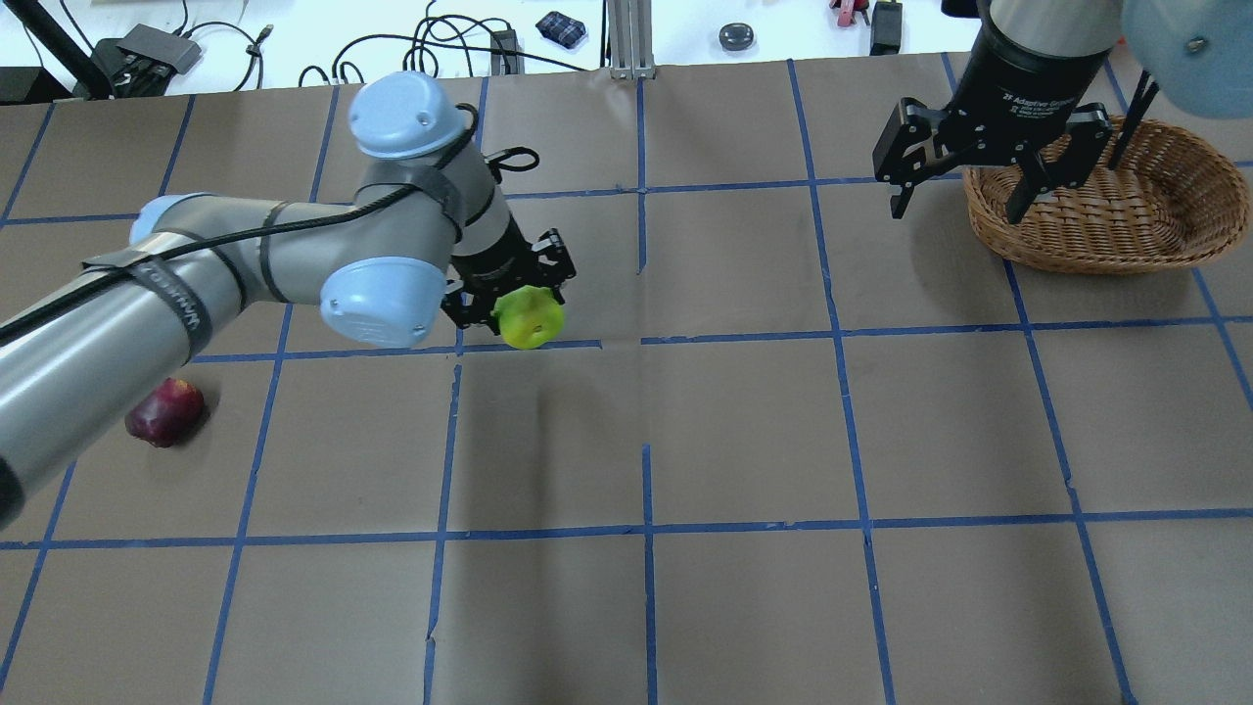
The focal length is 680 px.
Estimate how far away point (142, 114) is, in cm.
109.9
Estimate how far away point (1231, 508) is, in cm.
76.5
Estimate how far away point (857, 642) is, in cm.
72.4
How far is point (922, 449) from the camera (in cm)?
80.7
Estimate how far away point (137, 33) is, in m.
1.272
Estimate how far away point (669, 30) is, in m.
1.221
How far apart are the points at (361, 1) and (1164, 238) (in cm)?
136.9
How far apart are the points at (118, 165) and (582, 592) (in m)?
0.972
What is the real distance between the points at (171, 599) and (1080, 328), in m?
1.134
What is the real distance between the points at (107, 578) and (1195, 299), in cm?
137.1
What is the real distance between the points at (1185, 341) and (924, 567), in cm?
44.9
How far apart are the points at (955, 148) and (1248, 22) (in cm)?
24.7
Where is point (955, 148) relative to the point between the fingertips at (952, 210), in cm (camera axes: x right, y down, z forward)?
-3.3, -2.9, -7.3
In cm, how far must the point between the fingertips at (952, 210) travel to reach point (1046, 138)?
9.6
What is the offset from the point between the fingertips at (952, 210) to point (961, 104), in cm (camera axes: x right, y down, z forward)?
-4.5, -4.8, -10.7
